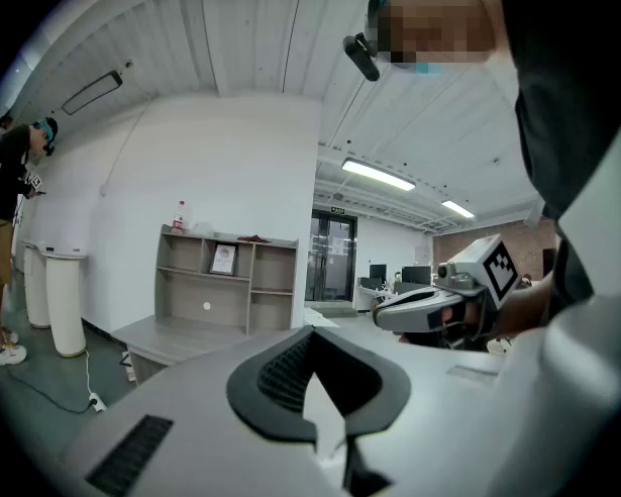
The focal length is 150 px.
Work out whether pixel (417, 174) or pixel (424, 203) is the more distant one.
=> pixel (424, 203)
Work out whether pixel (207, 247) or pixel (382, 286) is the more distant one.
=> pixel (382, 286)
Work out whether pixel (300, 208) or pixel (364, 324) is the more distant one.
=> pixel (364, 324)
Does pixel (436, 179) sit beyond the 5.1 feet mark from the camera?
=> yep
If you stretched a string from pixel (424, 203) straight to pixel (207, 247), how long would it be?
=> 13.9 feet
